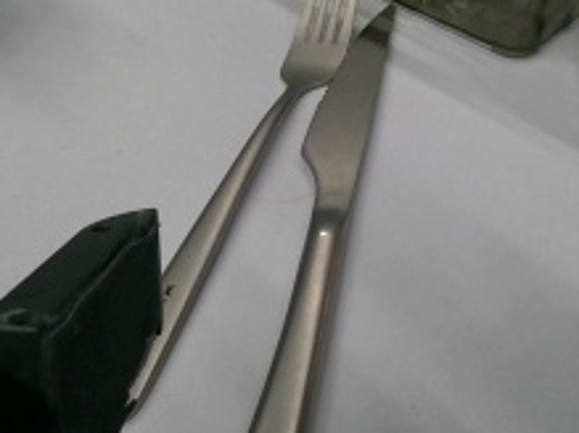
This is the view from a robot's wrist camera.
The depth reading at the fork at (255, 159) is 0.194 m.
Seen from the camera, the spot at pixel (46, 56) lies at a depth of 0.255 m.
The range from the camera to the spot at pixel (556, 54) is 0.209 m.
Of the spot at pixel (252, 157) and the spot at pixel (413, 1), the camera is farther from the spot at pixel (413, 1).
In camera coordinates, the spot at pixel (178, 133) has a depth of 0.210 m.
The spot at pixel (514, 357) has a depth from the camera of 0.140 m.
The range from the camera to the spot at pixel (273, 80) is 0.222 m.
